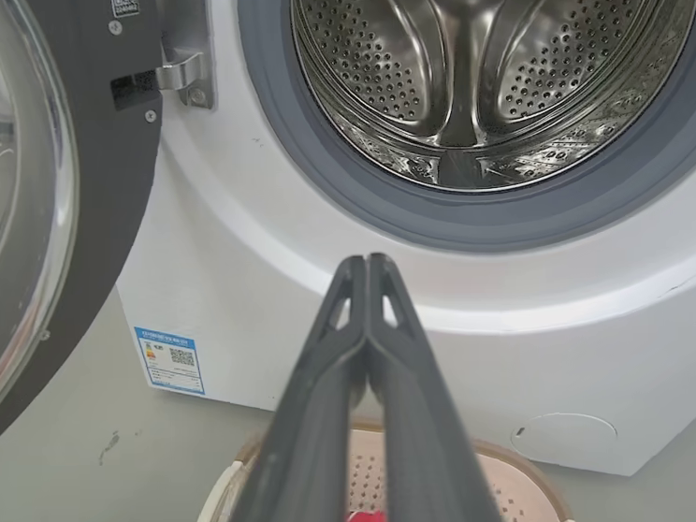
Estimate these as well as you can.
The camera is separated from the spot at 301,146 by 0.36 m.
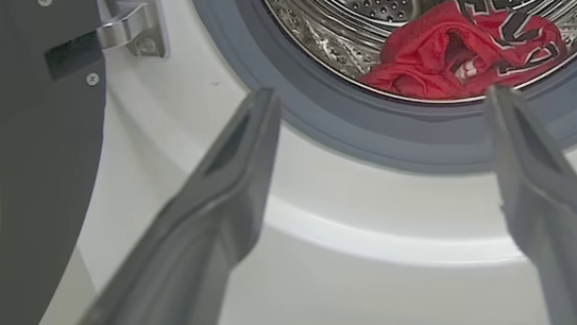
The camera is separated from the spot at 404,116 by 0.43 m.
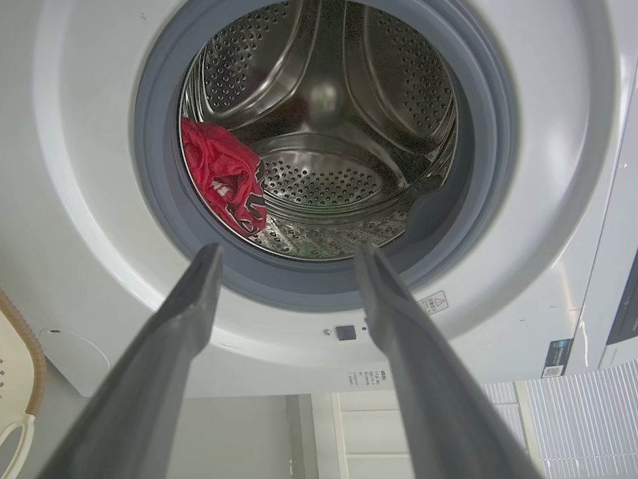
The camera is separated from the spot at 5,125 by 0.28 m.
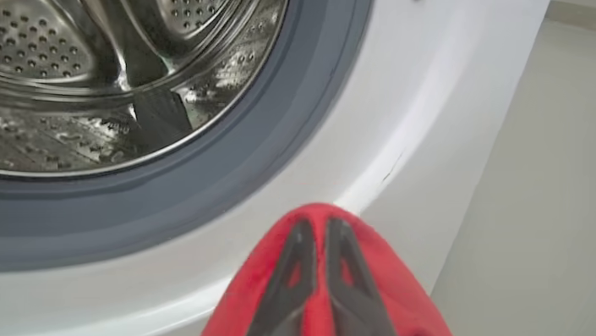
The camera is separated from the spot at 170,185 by 0.32 m.
